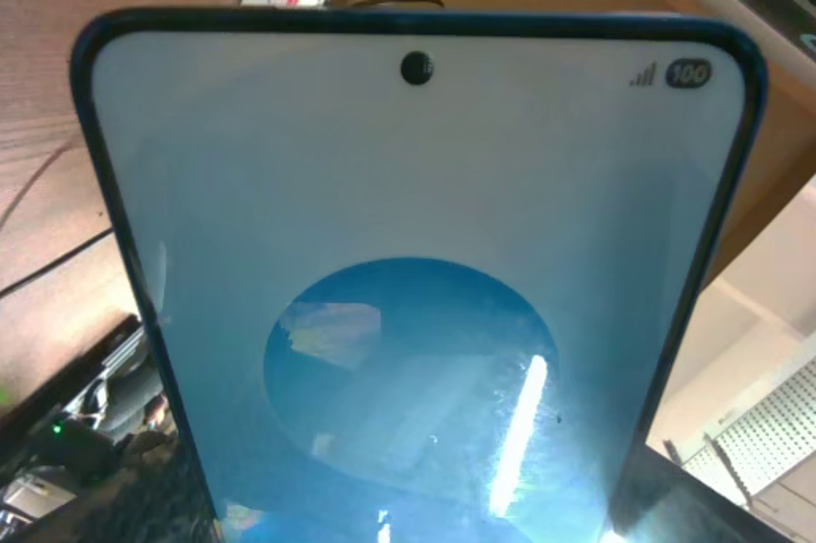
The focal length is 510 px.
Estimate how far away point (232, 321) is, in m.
0.08
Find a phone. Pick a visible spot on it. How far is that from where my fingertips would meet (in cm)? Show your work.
Where the fingertips would meet: at (413, 466), depth ≈ 9.5 cm
Phone: at (415, 190), depth ≈ 7.2 cm
Forward = object depth − fingertip depth = 7.2 − 9.5 = -2.3 cm
Right of the fingertips ≈ 0.1 cm
Down from the fingertips ≈ -4.7 cm
Distance = √(forward² + right² + down²) = √((-2.3)² + 0.1² + (-4.7)²) = 5.2 cm
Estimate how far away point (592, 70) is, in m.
0.06
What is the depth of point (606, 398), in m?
0.09
